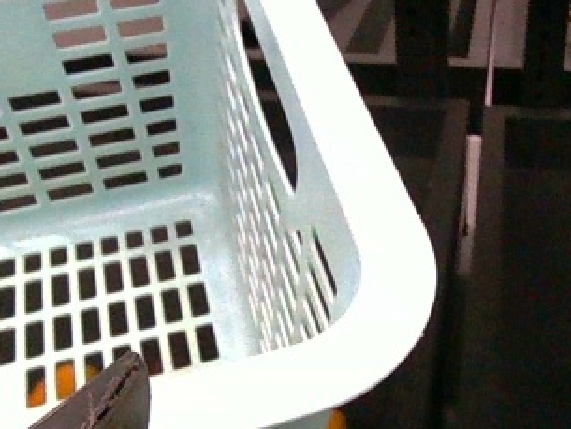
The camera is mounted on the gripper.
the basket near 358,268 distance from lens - 0.177 m.
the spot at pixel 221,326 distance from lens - 0.388 m.
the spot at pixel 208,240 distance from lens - 0.427 m.
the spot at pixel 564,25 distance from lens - 0.716 m.
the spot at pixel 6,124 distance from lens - 0.391 m.
